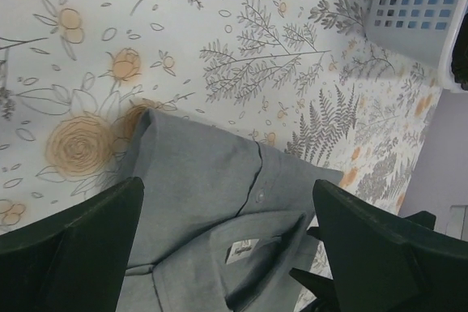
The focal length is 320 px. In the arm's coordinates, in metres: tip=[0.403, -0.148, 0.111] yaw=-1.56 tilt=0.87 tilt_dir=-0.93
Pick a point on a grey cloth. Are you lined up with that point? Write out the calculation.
Grey cloth: at (221, 188)
Going straight down, the gripper lands at: (155, 146)
Gap right in the image ≈ 0.048 m
Gap up in the image ≈ -0.046 m
Image right, in the arm's axes = (cos(yaw), sin(yaw)) = (cos(-1.56), sin(-1.56)) = (0.011, -1.000)
Image up, in the arm's axes = (-sin(yaw), cos(yaw)) = (1.000, 0.011)
Move = gap right × image right + gap up × image up = 0.048 × (0.011, -1.000) + (-0.046) × (1.000, 0.011) = (-0.045, -0.049) m
Target = tip + move = (0.403, -0.148) + (-0.045, -0.049) = (0.358, -0.197) m
Distance to move = √((-0.045)² + (-0.049)²) = 0.067 m
Lined up (within 0.02 m)? 0.067 ≥ 0.02, so no
